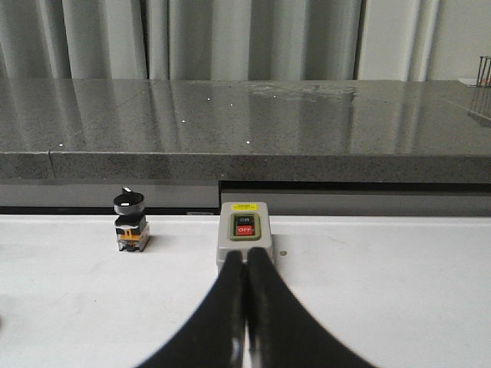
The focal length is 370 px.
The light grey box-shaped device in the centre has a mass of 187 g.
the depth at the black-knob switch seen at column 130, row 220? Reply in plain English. Roughly 16.7 in.
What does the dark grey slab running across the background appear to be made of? It appears to be made of polished stone.
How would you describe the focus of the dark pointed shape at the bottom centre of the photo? Blurry and out of focus.
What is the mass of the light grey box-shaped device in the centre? The device has a mass of 187 g.
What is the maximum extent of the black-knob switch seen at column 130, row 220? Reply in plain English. Best guess, 2.9 in.
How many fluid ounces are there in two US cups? There are 16 US fluid ounces in two US cups.
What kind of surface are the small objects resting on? They are resting on a flat, plain white surface.
